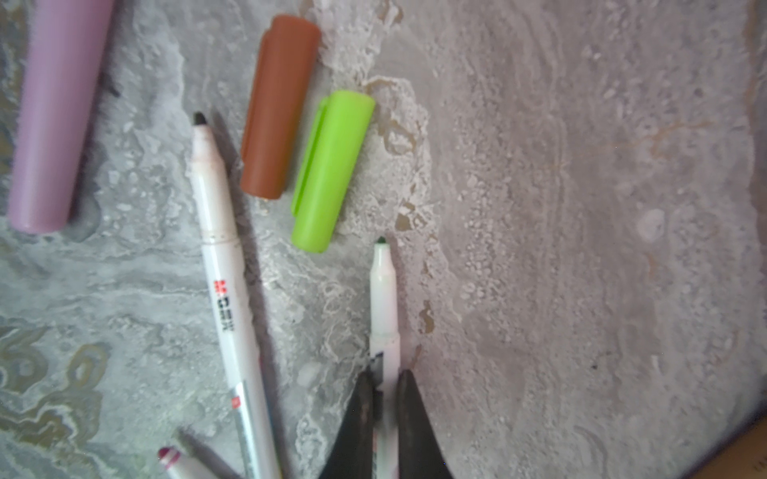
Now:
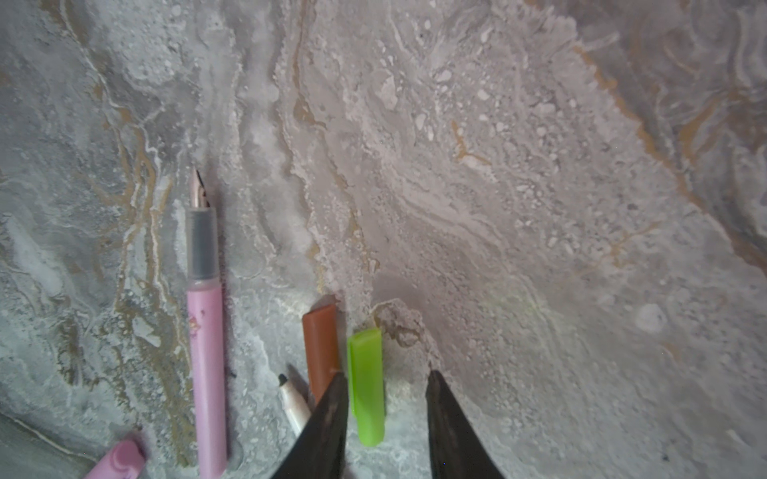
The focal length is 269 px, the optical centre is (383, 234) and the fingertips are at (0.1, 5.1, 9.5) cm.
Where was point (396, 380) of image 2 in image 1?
[363, 193]
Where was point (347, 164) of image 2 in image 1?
out of view
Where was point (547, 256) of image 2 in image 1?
[596, 110]
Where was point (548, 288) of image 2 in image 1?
[578, 149]
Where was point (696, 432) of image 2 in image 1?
[629, 350]
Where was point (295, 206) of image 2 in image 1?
out of view
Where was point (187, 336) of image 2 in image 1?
out of view
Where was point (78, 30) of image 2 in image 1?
out of view
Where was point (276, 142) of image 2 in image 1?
out of view
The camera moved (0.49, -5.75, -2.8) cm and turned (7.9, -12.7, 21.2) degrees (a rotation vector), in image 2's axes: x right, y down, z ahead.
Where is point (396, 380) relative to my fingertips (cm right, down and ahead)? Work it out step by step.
Match in image 1: (363, 193)
Lens distortion: small
Corrected for the turn = (363, 193) rotated by (-7.9, 12.7, -21.2) degrees = (415, 229)
Disparity in y = 229 − 380 = -151 px
Pixels from centre = 229 − 234 = -5 px
Depth = (focal length × move down − pixels from centre × move ahead) ÷ disparity = (269 × (-5.75) − (-5) × (-2.8)) ÷ (-151) = (-1546.75 − 14) ÷ (-151) = -1560.75 ÷ (-151) = 10.3 cm
Right of the camera ≈ 0.5 cm
Down from the camera ≈ 5.2 cm
Offset = (right, down, depth) − fingertips = (0.5, 5.2, 10.3) − (0.1, 5.1, 9.5) = (0.4, 0.1, 0.8) cm
Between the fingers? maybe
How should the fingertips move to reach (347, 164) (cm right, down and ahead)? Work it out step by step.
Match in image 1: out of view, so can't triangulate
Estimated depth ≈ 10.6 cm
Right of the camera ≈ -1.4 cm
Down from the camera ≈ -2.6 cm
Offset = (right, down, depth) − fingertips = (-1.4, -2.6, 10.6) − (0.1, 5.1, 9.5) = (-1.5, -7.7, 1.1) cm
Between the fingers? no
